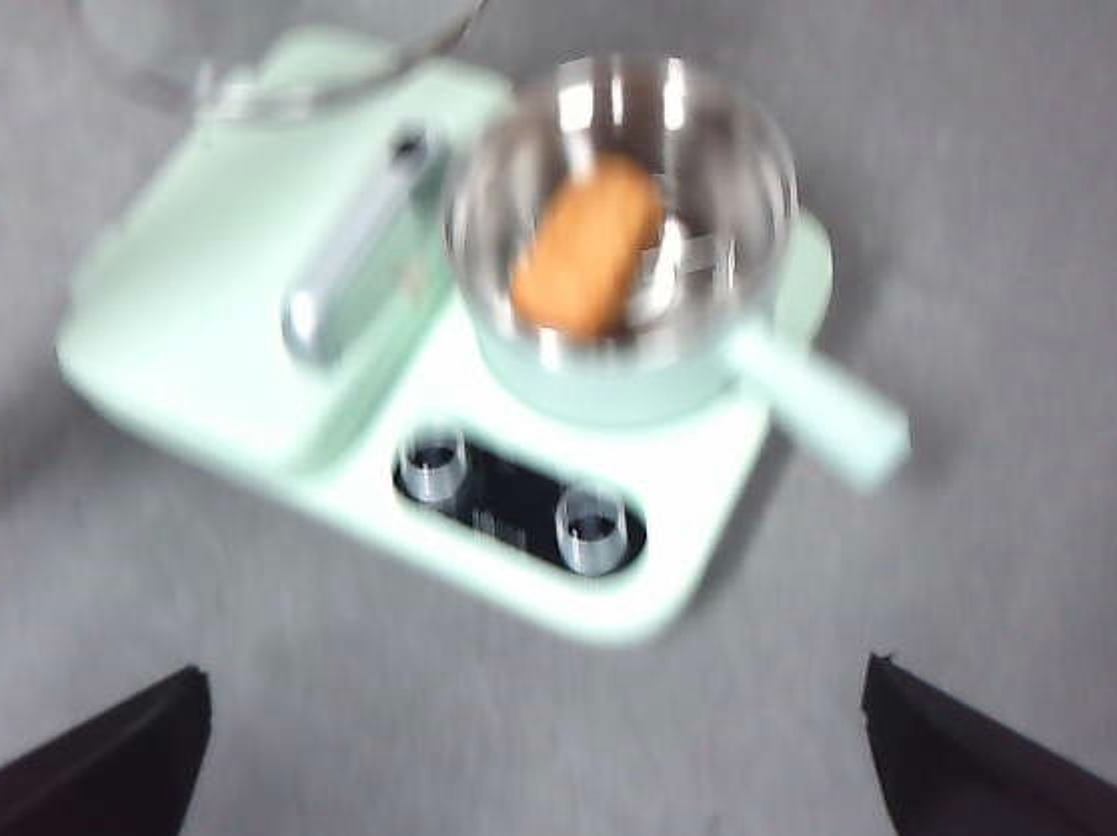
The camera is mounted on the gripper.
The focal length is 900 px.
A grasp on the orange-brown potato seen at (571, 281) requires a jaw opening of about 5 centimeters.
Between the lid seen at (181, 55) and the orange-brown potato seen at (571, 281), the more distant from the lens is the lid.
